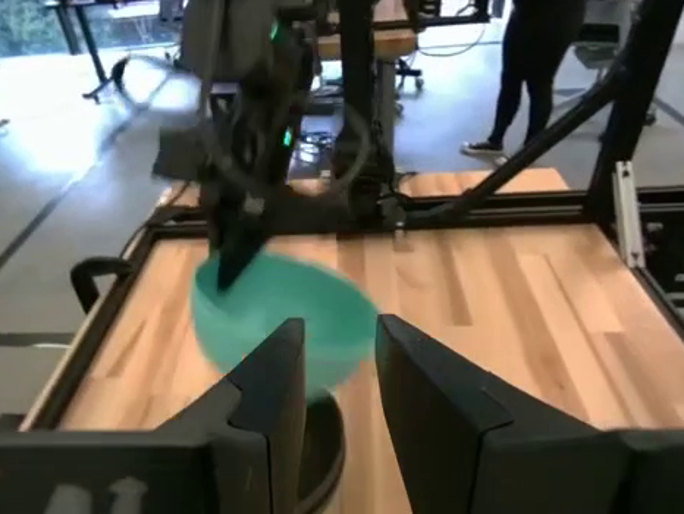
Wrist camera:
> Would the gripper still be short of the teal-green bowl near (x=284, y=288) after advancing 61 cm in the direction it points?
No
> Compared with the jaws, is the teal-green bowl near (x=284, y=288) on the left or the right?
Aligning the TCP with the teal-green bowl near (x=284, y=288) requires a shift to the left.
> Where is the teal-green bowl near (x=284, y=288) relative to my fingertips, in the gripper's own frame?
In the end effector's frame, the offset from the fingertips to the teal-green bowl near (x=284, y=288) is 2.0 cm to the left, 11.3 cm down and 28.2 cm forward.
